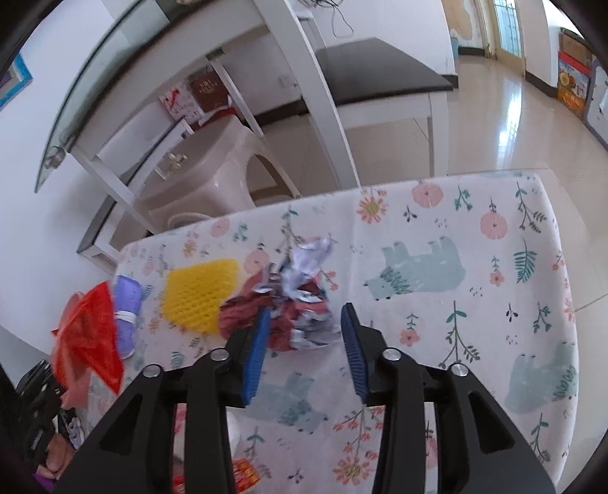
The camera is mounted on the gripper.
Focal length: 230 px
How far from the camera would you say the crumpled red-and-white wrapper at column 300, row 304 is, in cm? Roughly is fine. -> approx. 12 centimeters
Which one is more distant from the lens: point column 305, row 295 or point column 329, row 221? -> point column 329, row 221
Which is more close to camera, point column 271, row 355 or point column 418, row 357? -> point column 418, row 357
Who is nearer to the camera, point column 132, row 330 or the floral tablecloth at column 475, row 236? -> the floral tablecloth at column 475, row 236
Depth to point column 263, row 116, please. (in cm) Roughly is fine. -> approx. 145 centimeters
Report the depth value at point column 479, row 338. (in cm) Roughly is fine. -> approx. 10 centimeters
